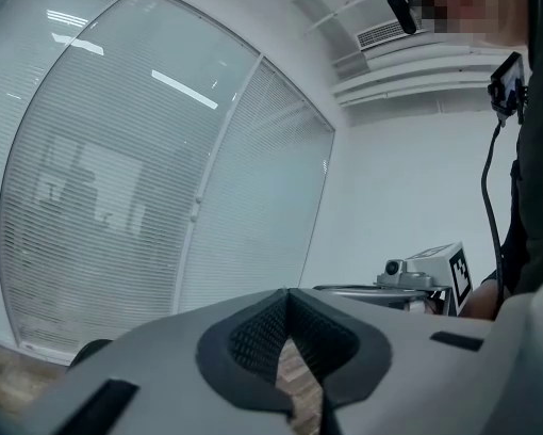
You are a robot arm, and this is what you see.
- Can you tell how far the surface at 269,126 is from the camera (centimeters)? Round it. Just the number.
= 121
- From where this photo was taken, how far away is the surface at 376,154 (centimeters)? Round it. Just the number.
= 164
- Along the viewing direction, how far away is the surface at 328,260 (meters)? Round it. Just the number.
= 1.71
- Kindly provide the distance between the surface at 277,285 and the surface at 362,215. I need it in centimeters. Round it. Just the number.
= 117
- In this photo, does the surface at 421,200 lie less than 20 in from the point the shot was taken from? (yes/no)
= no
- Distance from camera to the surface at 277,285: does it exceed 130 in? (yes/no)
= no
